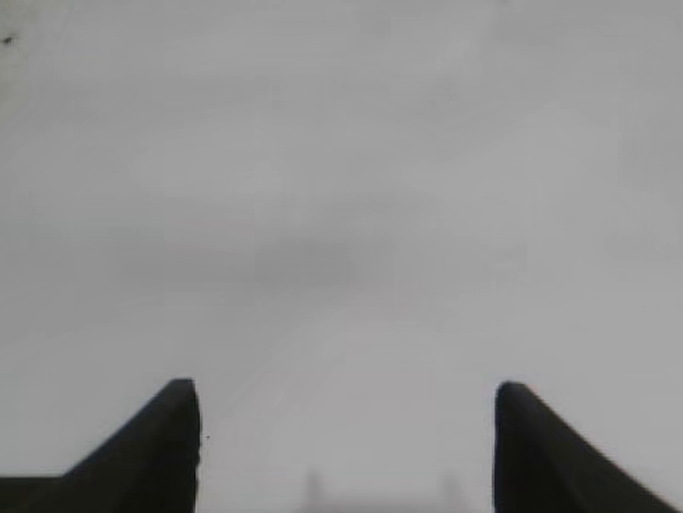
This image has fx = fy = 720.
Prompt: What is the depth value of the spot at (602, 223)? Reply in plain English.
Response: Depth: 0.347 metres.

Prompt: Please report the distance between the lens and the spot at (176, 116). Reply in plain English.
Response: The spot at (176, 116) sits about 0.375 metres away.

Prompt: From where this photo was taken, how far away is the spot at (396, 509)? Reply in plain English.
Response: Looks like 0.300 metres.

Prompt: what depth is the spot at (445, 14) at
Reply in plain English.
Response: 0.395 metres, roughly.

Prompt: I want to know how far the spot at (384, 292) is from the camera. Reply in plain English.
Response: Estimated at 0.336 metres.

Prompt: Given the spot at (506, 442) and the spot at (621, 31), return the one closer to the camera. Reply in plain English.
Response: the spot at (506, 442)

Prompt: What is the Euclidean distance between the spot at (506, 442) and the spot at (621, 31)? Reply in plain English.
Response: roughly 0.338 metres

